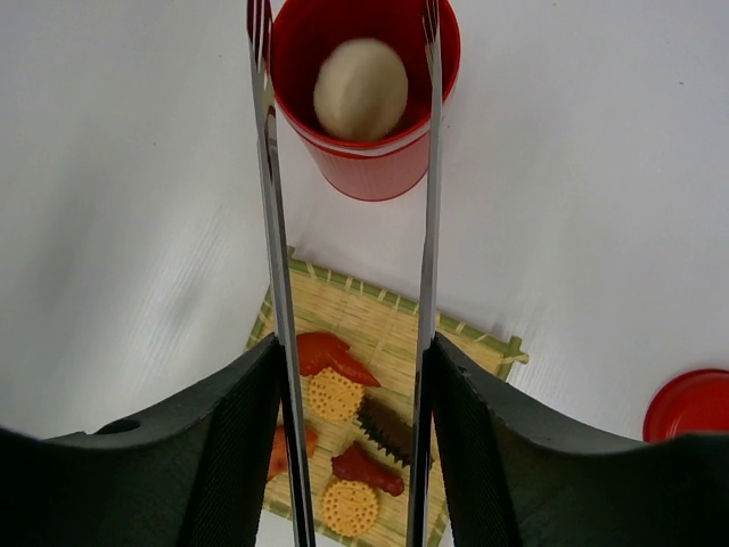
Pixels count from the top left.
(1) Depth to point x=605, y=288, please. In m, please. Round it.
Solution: 0.37 meters
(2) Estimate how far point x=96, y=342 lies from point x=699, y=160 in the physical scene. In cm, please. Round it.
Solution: 55 centimeters
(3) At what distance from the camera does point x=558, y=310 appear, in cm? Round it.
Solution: 37 centimeters
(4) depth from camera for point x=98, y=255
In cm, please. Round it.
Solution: 40 centimeters
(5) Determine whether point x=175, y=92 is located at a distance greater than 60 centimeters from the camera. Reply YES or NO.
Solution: NO
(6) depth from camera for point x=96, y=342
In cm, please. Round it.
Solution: 40 centimeters
